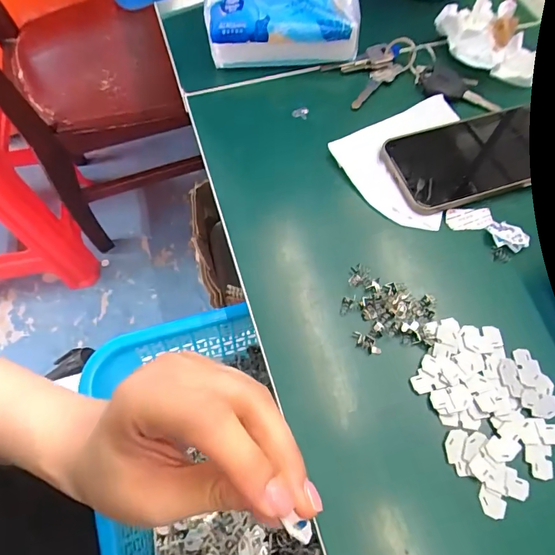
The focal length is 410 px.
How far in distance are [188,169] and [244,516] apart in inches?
31.20

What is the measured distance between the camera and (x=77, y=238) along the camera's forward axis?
1036 mm

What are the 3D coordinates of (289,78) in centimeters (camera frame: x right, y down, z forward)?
(1.2, -19.8, 40.9)

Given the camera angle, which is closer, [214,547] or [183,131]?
[214,547]

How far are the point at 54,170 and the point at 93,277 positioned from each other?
324 mm

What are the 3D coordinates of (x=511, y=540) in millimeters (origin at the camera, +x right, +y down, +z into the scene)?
(136, 152, 237)

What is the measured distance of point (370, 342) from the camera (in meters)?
0.285

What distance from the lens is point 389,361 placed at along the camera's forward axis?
284 millimetres

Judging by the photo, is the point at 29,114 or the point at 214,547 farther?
the point at 29,114

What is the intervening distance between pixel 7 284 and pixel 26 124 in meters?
0.520

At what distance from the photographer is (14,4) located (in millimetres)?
932

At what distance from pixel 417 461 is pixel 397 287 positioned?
0.118m

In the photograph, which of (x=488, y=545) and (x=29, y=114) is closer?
(x=488, y=545)

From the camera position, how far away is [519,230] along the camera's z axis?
31.9 cm

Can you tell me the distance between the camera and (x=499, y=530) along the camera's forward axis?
0.240 meters

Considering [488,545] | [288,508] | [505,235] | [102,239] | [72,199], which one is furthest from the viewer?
[102,239]

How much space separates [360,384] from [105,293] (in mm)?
949

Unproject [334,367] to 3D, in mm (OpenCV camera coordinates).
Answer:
(39, 62, 281)

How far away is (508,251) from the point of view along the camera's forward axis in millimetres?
324

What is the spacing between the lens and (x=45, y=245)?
37.53 inches

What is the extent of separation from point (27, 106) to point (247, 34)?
0.531 meters

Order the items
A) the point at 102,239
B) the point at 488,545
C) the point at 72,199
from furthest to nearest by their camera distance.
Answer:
1. the point at 102,239
2. the point at 72,199
3. the point at 488,545

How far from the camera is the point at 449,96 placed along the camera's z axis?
15.35 inches
